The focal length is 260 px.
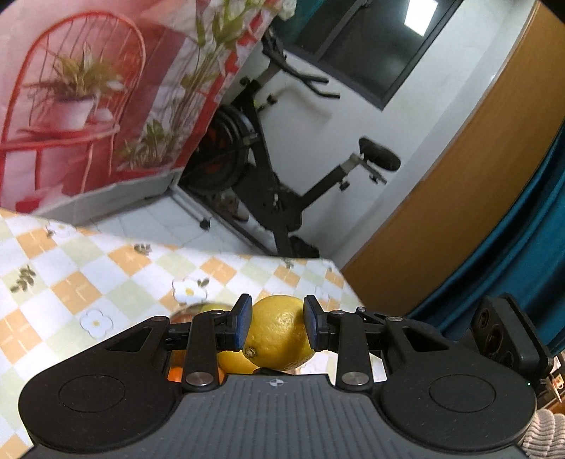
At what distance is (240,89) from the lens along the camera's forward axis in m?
1.149

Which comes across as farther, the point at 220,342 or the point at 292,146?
the point at 292,146

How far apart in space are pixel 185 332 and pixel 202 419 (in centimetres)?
5.1

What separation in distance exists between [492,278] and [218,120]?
1334mm

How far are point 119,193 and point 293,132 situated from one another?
955mm

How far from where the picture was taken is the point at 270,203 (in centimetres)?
128.1

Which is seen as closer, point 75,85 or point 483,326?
point 483,326

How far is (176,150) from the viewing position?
106.4 cm

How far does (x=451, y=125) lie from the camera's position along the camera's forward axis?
105.1 centimetres

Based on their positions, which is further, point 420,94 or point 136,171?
point 420,94

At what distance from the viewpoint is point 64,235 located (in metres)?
0.306

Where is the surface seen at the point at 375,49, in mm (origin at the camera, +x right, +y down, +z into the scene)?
(573, -1105, 1174)

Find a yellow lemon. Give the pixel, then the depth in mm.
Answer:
(279, 332), 147 mm

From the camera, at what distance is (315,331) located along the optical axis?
0.368ft

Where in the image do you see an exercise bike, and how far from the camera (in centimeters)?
[268,166], 121.8 centimeters

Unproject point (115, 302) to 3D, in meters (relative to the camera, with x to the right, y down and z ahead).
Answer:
(-0.211, 0.083, 0.292)

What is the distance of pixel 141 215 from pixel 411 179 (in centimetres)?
135.3

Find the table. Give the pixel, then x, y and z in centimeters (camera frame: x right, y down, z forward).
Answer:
(88,282), at (-25.1, 5.8, 28.4)

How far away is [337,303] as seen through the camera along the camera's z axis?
1.863ft

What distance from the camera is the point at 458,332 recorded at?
0.669 m
